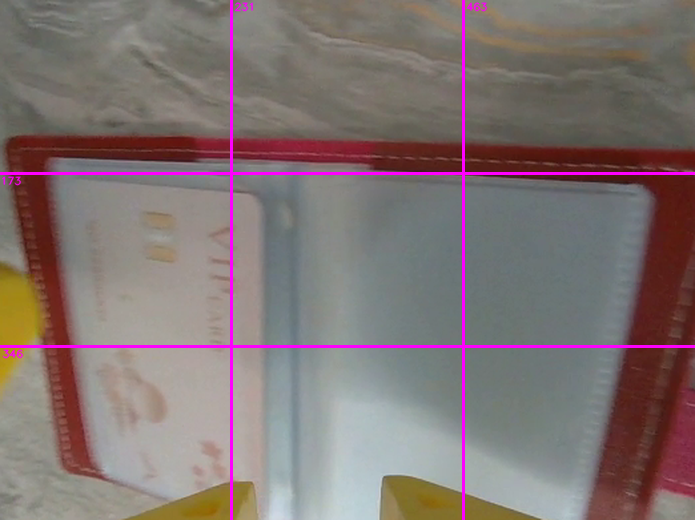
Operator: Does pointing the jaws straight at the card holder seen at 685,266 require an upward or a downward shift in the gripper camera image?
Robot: up
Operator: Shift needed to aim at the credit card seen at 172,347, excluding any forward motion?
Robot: 1.5 inches left; 0.2 inches up
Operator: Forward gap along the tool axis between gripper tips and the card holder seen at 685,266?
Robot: 0.5 inches
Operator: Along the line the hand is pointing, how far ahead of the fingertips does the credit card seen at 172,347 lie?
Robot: 1.8 inches
